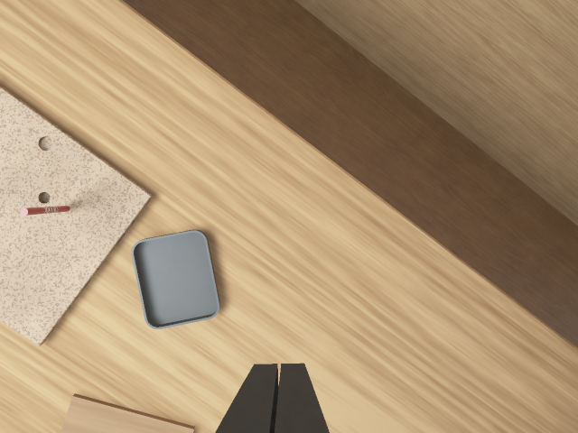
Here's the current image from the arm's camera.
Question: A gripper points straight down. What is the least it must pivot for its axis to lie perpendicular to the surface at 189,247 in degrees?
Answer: 0

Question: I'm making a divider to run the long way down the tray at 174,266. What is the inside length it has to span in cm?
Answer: 6

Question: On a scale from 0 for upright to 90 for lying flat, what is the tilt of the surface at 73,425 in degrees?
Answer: 90

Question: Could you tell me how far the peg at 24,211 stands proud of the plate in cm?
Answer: 6

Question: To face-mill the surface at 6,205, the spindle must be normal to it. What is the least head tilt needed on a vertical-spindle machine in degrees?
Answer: 0

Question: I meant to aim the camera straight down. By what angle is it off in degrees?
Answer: 5

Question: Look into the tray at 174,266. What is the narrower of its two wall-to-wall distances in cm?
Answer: 5

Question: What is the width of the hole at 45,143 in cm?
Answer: 1

